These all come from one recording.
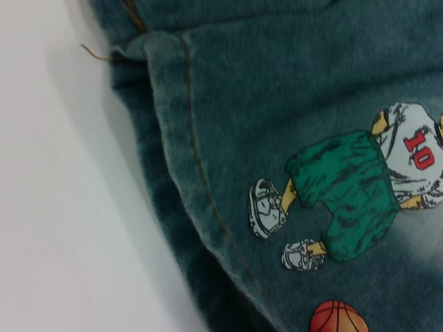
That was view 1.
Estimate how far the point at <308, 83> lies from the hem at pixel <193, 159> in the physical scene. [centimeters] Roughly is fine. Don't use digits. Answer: seven centimetres
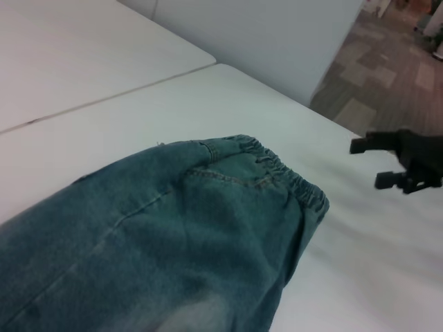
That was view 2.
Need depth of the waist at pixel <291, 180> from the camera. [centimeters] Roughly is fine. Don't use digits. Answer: forty-eight centimetres
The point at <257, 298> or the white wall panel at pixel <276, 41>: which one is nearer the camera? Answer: the point at <257, 298>
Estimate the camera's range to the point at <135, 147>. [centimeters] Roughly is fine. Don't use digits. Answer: fifty centimetres
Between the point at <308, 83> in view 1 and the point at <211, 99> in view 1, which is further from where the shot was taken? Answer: the point at <308, 83> in view 1
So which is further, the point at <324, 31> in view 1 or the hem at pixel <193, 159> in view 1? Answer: the point at <324, 31> in view 1
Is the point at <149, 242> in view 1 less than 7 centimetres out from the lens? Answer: no
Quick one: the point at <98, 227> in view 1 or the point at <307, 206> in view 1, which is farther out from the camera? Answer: the point at <307, 206> in view 1
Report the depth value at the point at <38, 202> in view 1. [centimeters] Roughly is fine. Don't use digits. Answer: fourteen centimetres
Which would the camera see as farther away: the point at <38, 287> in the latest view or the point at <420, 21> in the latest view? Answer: the point at <420, 21> in the latest view
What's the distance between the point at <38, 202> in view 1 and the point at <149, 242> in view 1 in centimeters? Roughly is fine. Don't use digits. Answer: four centimetres
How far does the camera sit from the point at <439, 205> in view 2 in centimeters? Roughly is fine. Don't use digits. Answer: sixty-six centimetres
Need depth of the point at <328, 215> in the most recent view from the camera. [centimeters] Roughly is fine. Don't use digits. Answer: fifty-two centimetres
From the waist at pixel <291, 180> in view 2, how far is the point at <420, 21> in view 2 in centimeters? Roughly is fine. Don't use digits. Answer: seven hundred four centimetres
